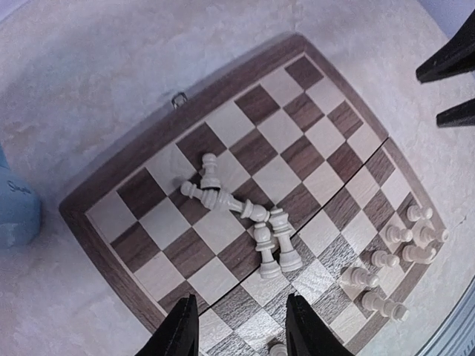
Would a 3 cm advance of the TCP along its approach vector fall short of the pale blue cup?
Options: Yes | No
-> Yes
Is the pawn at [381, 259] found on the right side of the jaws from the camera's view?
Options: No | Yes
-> Yes
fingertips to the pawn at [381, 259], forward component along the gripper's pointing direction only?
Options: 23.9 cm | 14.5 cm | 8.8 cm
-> 8.8 cm
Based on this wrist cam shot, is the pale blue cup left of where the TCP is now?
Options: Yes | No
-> Yes
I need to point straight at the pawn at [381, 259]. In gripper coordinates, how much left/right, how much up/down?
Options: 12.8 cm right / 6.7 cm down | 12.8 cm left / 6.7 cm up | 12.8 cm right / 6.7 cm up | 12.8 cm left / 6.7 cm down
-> 12.8 cm right / 6.7 cm down
